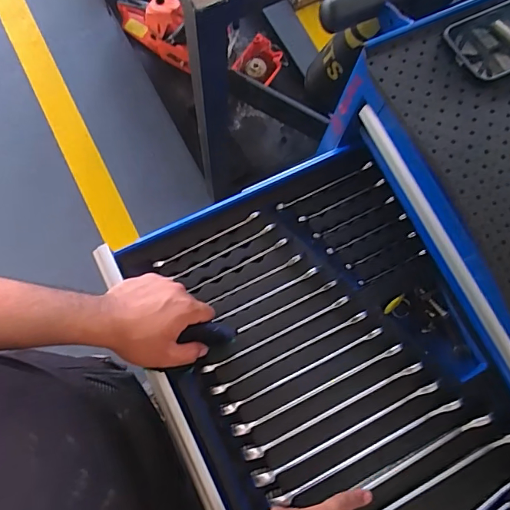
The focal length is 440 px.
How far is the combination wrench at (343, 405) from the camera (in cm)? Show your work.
Edges: (245, 456), (421, 369)
True size parallel to the image plane ≈ 23.2 cm
Size in the image = √((421 − 245)² + (456 − 369)²) = 196 px
Depth = focal length × true size / size in the image = 440 × 23.2 / 196 = 52.1 cm
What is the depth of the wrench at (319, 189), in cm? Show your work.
Edges: (276, 209), (372, 163)
True size parallel to the image plane ≈ 14.2 cm
Size in the image = √((372 − 276)² + (209 − 163)²) = 106 px
Depth = focal length × true size / size in the image = 440 × 14.2 / 106 = 58.9 cm
